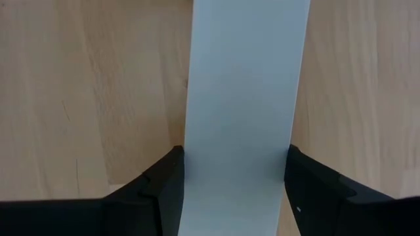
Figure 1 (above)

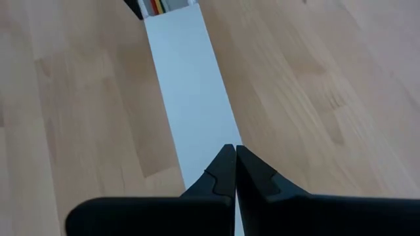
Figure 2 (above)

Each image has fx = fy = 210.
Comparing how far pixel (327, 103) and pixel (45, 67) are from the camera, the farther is pixel (45, 67).
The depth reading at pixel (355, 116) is 7.7 in.
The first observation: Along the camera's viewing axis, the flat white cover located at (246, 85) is 3.8 in out.
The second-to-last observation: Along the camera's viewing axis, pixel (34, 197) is 5.4 in out.
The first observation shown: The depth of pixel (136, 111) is 5.3 in.
